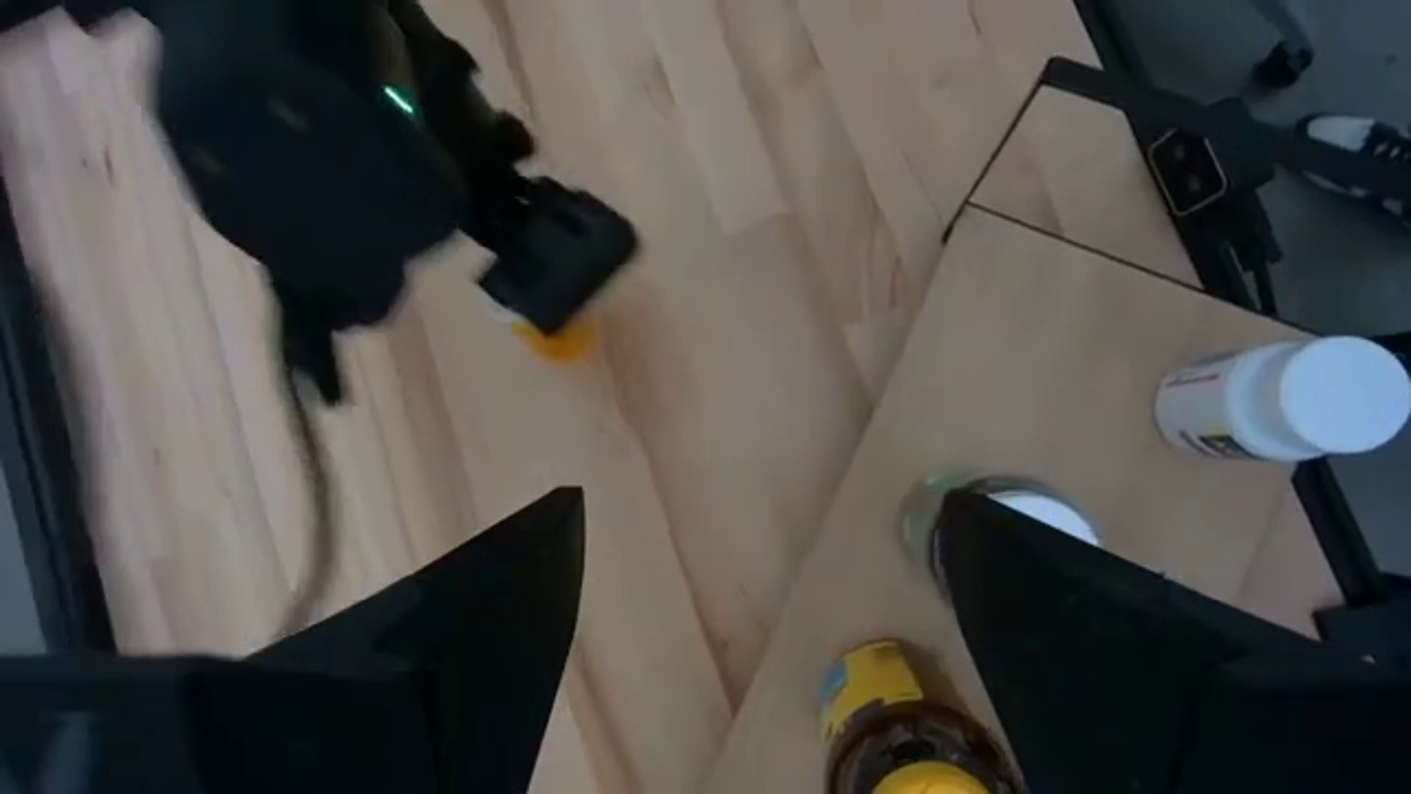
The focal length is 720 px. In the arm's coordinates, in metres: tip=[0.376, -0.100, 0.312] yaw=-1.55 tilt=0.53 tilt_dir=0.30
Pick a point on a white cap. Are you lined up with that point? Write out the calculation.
White cap: pixel (1345, 384)
Where the gripper would land: (818, 519)
Gap right in the image ≈ 0.196 m
Gap up in the image ≈ 0.049 m
Image right, in the arm's axes = (cos(yaw), sin(yaw)) = (cos(-1.55), sin(-1.55)) = (0.021, -1.000)
Image up, in the arm's axes = (-sin(yaw), cos(yaw)) = (1.000, 0.021)
Move = gap right · image right + gap up · image up = 0.196 · (0.021, -1.000) + 0.049 · (1.000, 0.021) = (0.053, -0.195) m
New position = tip + move = (0.376, -0.100) + (0.053, -0.195) = (0.429, -0.295) m
Distance to move = √(0.053² + (-0.195)²) = 0.202 m
Lined up (within 0.02 m)? 0.202 ≥ 0.02, so no
